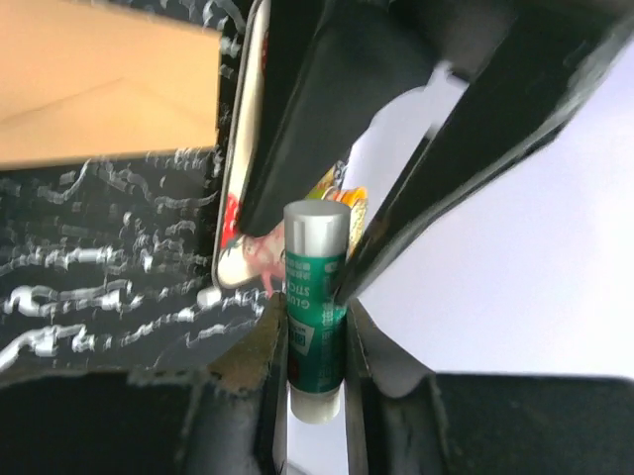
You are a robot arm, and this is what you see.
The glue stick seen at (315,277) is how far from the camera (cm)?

Roughly 11 centimeters from the viewpoint.

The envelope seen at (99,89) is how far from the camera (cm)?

Roughly 29 centimeters from the viewpoint.

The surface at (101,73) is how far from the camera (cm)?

Roughly 29 centimeters from the viewpoint.

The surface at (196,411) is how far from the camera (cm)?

Roughly 4 centimeters from the viewpoint.

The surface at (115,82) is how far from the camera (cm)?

Roughly 30 centimeters from the viewpoint.

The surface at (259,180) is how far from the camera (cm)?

Roughly 11 centimeters from the viewpoint.

